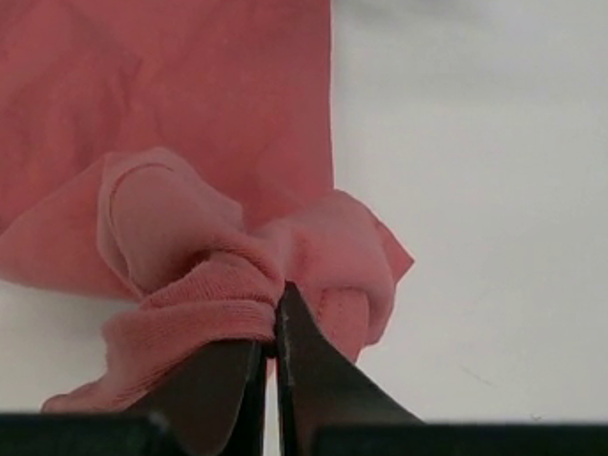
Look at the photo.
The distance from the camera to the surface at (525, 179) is 60 cm.
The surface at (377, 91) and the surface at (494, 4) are 16 cm apart.
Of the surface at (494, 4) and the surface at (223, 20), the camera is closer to the surface at (223, 20).
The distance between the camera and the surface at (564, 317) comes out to 60 cm.
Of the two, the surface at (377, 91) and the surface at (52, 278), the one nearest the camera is the surface at (52, 278).
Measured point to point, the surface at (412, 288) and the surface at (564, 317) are 16 cm apart.
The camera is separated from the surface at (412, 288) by 53 cm.
